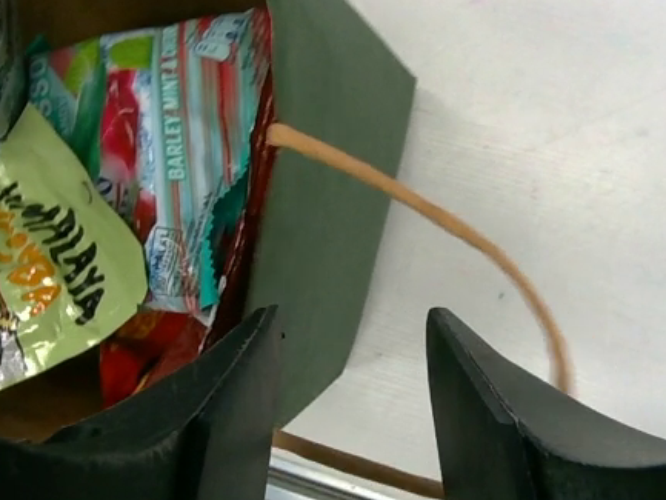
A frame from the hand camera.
The distance between the lens and the spot at (620,57) is 40 cm.
From the viewpoint of this photo, the spot at (420,159) is 43 cm away.
Looking through the camera, the spot at (617,114) is about 40 cm away.
